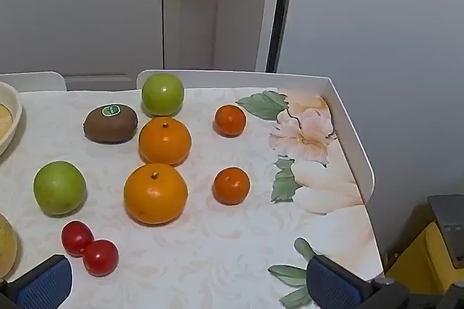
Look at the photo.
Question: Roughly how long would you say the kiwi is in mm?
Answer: 66

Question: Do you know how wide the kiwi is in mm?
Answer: 46

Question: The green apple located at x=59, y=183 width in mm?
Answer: 54

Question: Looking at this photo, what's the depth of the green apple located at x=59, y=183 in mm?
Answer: 343

